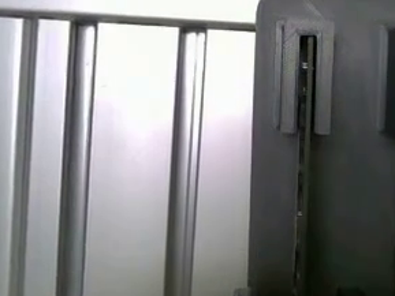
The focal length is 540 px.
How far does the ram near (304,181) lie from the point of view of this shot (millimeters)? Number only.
179
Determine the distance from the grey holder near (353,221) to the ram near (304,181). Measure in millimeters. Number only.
23
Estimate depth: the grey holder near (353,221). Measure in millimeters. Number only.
182
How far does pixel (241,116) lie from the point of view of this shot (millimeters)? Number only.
192
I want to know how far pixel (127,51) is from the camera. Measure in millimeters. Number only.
197
